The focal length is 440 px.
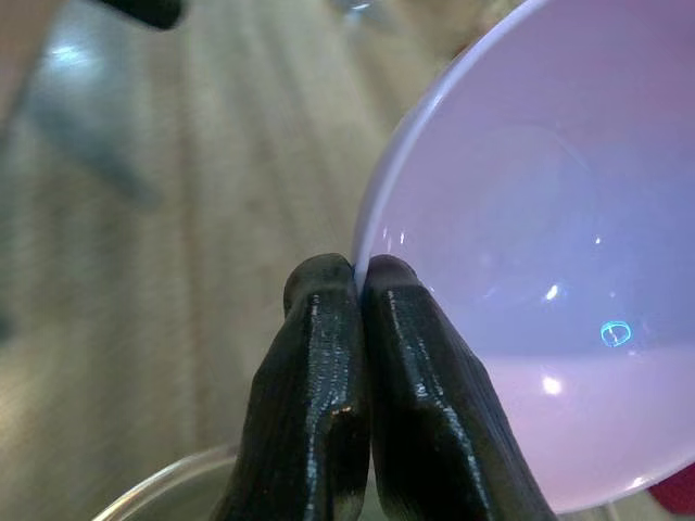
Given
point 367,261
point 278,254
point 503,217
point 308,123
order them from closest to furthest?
point 367,261
point 503,217
point 278,254
point 308,123

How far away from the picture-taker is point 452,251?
0.13 meters

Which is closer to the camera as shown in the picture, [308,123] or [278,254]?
[278,254]

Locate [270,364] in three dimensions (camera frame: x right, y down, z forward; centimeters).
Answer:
(-1.1, 1.6, 6.4)

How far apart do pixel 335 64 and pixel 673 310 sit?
287mm

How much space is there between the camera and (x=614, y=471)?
0.458ft

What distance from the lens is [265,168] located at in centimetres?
24.2

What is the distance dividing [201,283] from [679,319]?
0.590 ft

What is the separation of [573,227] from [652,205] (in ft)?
0.09

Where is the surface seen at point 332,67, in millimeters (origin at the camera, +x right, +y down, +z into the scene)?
(-13, -144, 343)

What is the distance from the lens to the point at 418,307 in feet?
0.23

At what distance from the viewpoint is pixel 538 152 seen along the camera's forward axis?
12.8cm

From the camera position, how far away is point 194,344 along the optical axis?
17.1cm

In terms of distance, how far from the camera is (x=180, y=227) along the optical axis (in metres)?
0.20

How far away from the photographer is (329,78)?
1.091 ft

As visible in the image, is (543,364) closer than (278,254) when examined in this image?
Yes

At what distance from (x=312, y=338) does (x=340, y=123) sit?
0.26m
